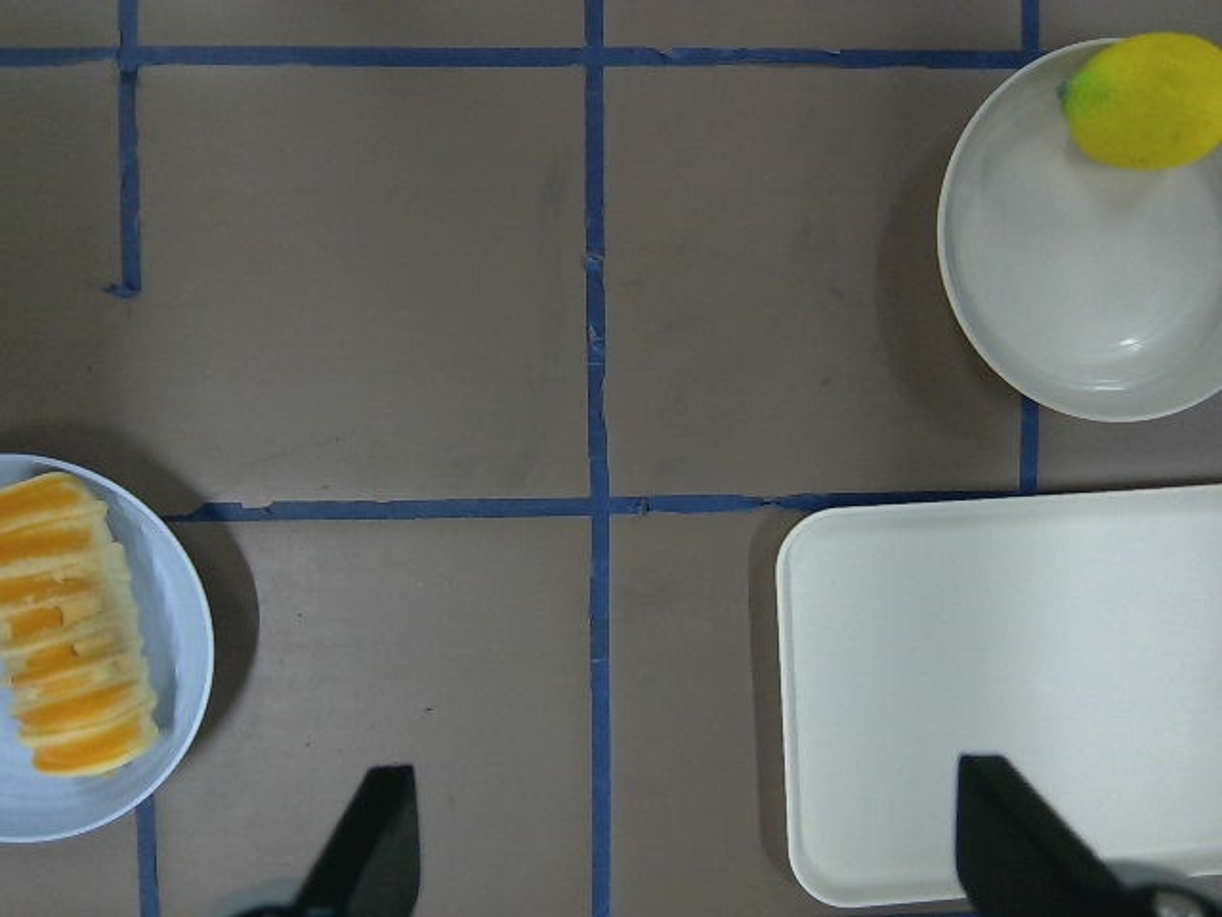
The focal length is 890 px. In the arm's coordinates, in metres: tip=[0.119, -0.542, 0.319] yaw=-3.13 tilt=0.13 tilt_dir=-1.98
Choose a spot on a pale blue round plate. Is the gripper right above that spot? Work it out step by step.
Pale blue round plate: pixel (176, 575)
Where the gripper would land: (612, 579)
Offset right in the picture ≈ -0.225 m
Offset up in the picture ≈ 0.008 m
Picture right, in the arm's axes = (cos(yaw), sin(yaw)) = (cos(-3.13), sin(-3.13)) = (-1.000, -0.012)
Picture up, in the arm's axes = (-sin(yaw), cos(yaw)) = (0.012, -1.000)
Move = offset right · picture right + offset up · picture up = -0.225 · (-1.000, -0.012) + 0.008 · (0.012, -1.000) = (0.225, -0.005) m
Target = tip + move = (0.119, -0.542) + (0.225, -0.005) = (0.344, -0.547) m
Length of the move = √(0.225² + (-0.005)²) = 0.225 m
Lined up (within 0.02 m)? 0.225 ≥ 0.02, so no
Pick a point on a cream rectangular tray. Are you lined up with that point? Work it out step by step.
Cream rectangular tray: pixel (991, 686)
Where the gripper would land: (612, 579)
Offset right in the picture ≈ 0.205 m
Offset up in the picture ≈ -0.063 m
Picture right, in the arm's axes = (cos(yaw), sin(yaw)) = (cos(-3.13), sin(-3.13)) = (-1.000, -0.012)
Picture up, in the arm's axes = (-sin(yaw), cos(yaw)) = (0.012, -1.000)
Move = offset right · picture right + offset up · picture up = 0.205 · (-1.000, -0.012) + (-0.063) · (0.012, -1.000) = (-0.206, 0.061) m
Target = tip + move = (0.119, -0.542) + (-0.206, 0.061) = (-0.087, -0.481) m
Length of the move = √((-0.206)² + 0.061²) = 0.215 m
Lined up (within 0.02 m)? 0.215 ≥ 0.02, so no
